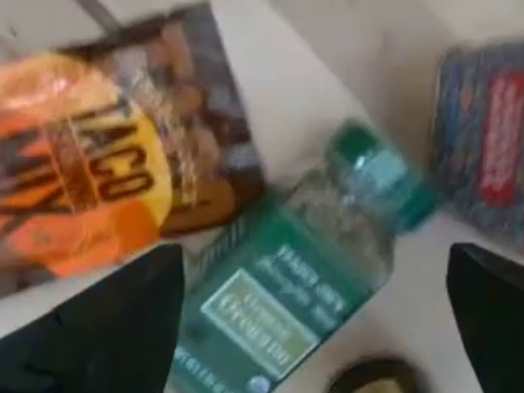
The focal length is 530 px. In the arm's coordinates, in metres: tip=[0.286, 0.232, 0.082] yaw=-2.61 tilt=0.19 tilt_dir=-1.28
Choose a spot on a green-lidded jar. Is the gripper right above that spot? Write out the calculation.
Green-lidded jar: at (286, 282)
Going straight down, the gripper lands at: (303, 207)
Gap right in the picture ≈ -0.005 m
Gap up in the picture ≈ -0.023 m
Picture right, in the arm's axes = (cos(yaw), sin(yaw)) = (cos(-2.61), sin(-2.61)) = (-0.862, -0.507)
Picture up, in the arm's axes = (-sin(yaw), cos(yaw)) = (0.507, -0.862)
Move = gap right × picture right + gap up × picture up = -0.005 × (-0.862, -0.507) + (-0.023) × (0.507, -0.862) = (-0.007, 0.022) m
New position = tip + move = (0.286, 0.232) + (-0.007, 0.022) = (0.279, 0.254) m
Distance to move = √((-0.007)² + 0.022²) = 0.023 m
Lined up (within 0.02 m)? 0.023 ≥ 0.02, so no
